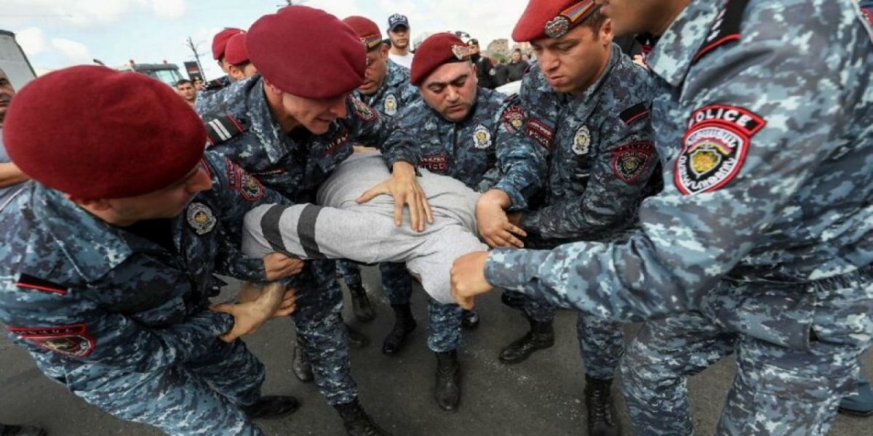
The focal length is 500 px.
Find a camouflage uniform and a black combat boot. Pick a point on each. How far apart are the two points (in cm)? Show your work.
Camouflage uniform: at (588, 178), depth: about 171.5 cm
Black combat boot: at (448, 381), depth: about 207.1 cm
Difference across the image: about 94.8 cm
Depth difference = 207.1 - 171.5 = 35.6 cm
Total distance = sqrt(difference across the image^2 + depth difference^2) = sqrt(94.8^2 + 35.6^2) = 101.3 cm
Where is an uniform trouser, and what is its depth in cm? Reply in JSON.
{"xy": [324, 330], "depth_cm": 179.8}
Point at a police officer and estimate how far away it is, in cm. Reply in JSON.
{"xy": [455, 153], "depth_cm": 215.0}
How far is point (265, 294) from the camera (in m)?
1.525
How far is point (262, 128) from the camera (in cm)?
154.6
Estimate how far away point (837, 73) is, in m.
0.839
